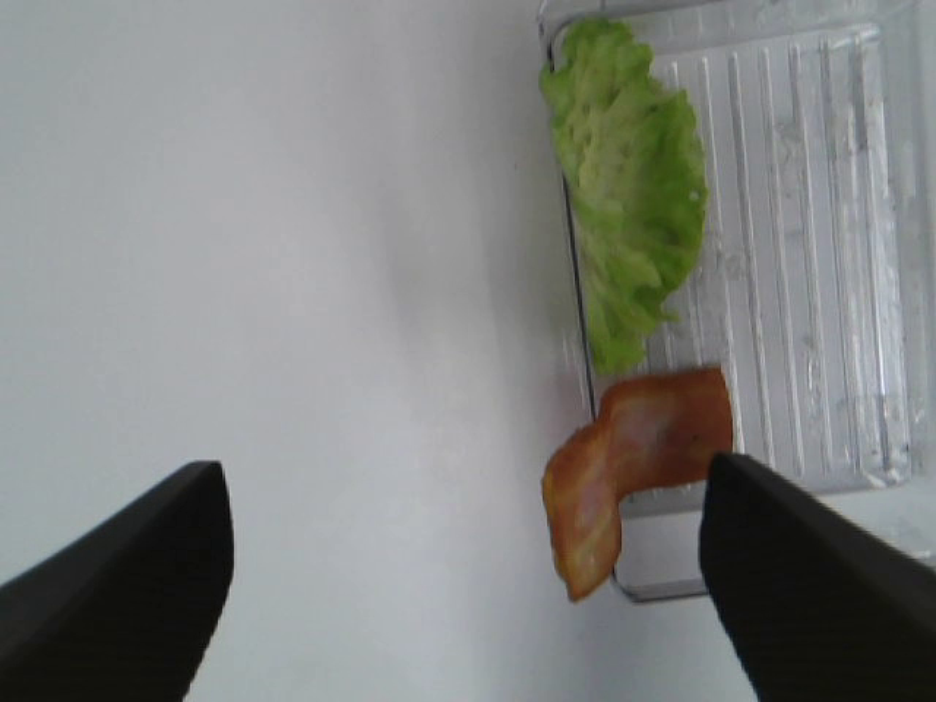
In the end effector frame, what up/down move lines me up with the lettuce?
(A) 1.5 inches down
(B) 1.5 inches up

(B)

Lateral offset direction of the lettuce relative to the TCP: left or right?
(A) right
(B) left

(A)

